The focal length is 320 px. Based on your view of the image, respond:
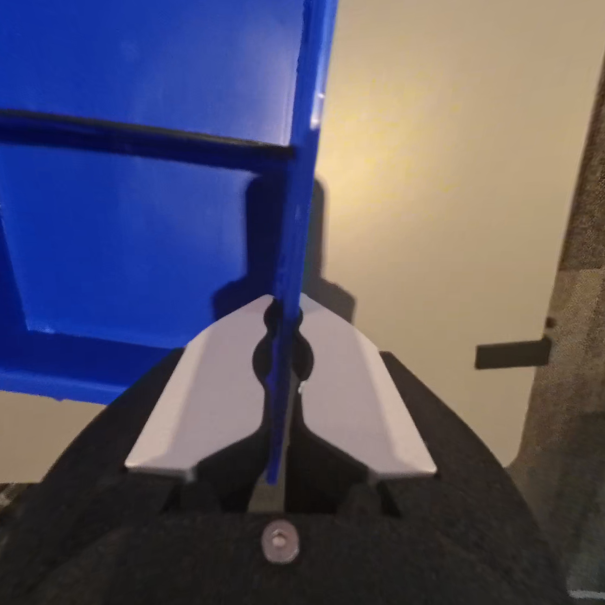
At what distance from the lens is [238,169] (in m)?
0.184

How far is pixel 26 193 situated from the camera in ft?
0.622

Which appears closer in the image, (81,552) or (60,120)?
(81,552)

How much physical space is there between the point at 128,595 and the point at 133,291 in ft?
0.644

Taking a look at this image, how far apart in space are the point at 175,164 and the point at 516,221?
0.200 meters

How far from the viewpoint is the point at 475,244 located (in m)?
0.202

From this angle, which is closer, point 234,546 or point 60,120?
point 234,546

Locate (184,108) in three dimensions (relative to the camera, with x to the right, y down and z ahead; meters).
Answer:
(-0.064, -0.103, 0.175)

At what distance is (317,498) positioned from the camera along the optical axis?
0.849 feet

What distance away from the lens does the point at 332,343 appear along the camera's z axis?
99mm

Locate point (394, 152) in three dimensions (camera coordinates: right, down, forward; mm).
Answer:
(50, -82, 187)

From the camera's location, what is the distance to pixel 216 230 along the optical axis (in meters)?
0.193

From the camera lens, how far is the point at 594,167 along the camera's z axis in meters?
0.867

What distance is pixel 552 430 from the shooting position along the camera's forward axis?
44.71 inches

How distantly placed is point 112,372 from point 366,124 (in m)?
0.212

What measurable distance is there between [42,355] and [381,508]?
231 millimetres

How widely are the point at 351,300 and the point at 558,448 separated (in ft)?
4.561

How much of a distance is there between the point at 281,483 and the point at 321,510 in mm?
41

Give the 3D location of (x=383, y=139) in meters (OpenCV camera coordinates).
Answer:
(0.044, -0.088, 0.185)

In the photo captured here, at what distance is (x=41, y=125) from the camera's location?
179 millimetres
